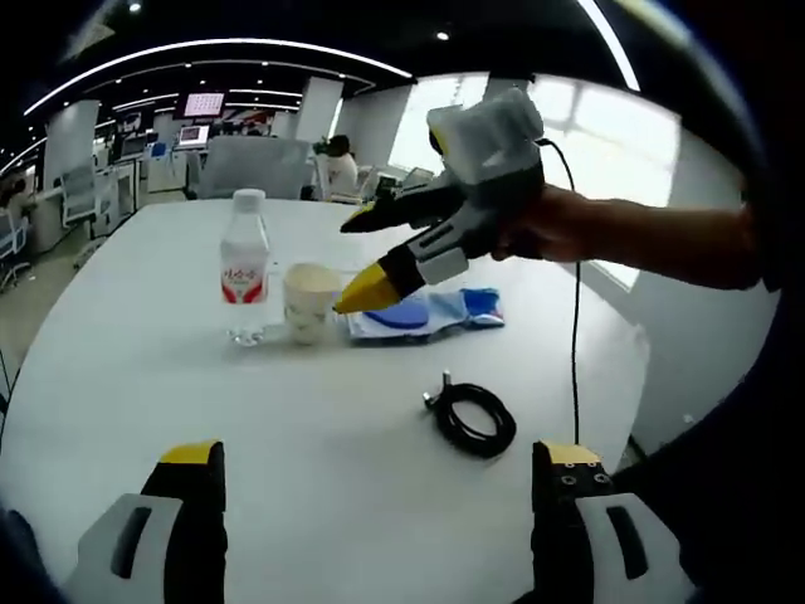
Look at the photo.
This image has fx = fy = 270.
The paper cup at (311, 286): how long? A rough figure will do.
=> 10 centimeters
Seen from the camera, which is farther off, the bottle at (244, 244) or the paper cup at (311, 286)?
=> The paper cup
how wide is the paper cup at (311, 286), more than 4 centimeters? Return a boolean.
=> True
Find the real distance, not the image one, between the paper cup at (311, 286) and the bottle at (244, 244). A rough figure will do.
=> 9 centimeters
